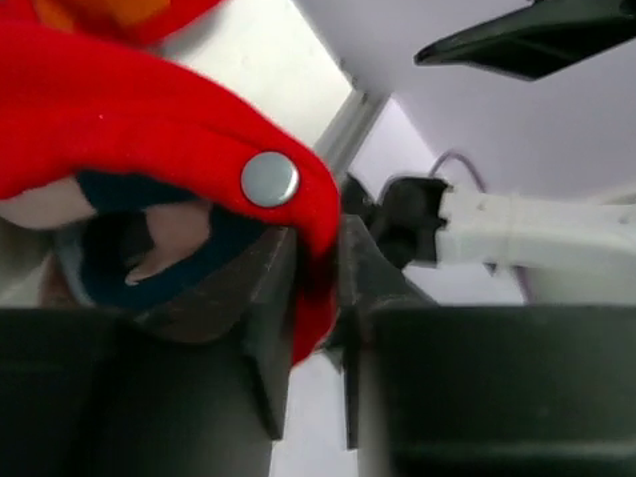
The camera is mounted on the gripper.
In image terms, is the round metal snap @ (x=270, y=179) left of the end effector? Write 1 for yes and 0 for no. 1
